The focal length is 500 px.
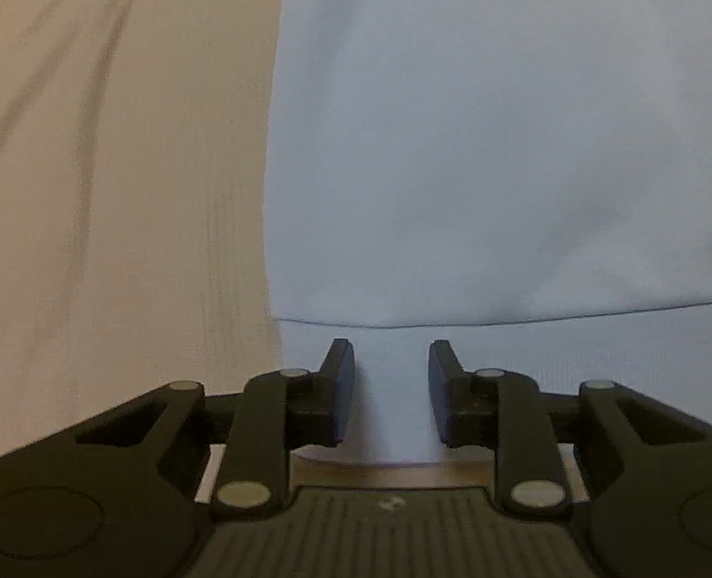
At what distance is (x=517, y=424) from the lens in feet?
0.269

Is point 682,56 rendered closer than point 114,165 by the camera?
Yes

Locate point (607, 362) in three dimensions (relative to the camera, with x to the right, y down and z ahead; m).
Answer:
(0.082, 0.026, 0.150)

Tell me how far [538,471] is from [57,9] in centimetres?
38.1

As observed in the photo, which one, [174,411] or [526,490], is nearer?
[526,490]

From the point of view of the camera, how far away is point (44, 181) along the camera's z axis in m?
0.248

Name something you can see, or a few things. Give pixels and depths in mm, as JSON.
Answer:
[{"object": "light blue sweatshirt", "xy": [570, 105], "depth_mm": 167}, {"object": "pale beige sheet", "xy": [99, 135], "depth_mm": 245}]

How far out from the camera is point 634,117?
16.2cm

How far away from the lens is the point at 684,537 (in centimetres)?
4.6

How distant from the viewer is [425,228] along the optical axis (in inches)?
6.73

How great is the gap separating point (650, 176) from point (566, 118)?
39 mm

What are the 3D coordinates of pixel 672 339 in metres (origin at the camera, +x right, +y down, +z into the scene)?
(0.108, 0.020, 0.147)

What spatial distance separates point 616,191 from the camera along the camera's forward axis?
0.161m

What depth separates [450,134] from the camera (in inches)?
6.81

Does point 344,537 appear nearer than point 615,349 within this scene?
Yes

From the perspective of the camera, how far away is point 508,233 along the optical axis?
165 millimetres

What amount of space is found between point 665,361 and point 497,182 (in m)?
0.088

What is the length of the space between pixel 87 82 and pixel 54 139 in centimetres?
4.0
